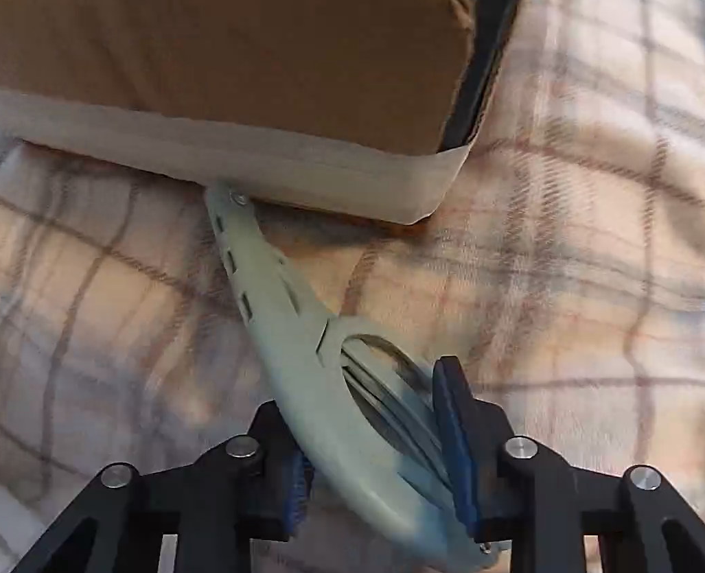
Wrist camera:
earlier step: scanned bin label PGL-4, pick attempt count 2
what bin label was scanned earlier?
PGL-4
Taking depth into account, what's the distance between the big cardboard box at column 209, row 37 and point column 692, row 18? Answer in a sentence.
Point column 692, row 18 lies at a distance from the big cardboard box at column 209, row 37 of about 26.1 centimeters.
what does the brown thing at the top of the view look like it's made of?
it looks like it's made of cardboard.
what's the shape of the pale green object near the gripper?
it's long and curved, narrow at one end and wider with an oval opening toward the other.
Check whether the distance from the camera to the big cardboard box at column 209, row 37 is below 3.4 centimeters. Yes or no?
no
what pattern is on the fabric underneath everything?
a plaid pattern of crossing lines
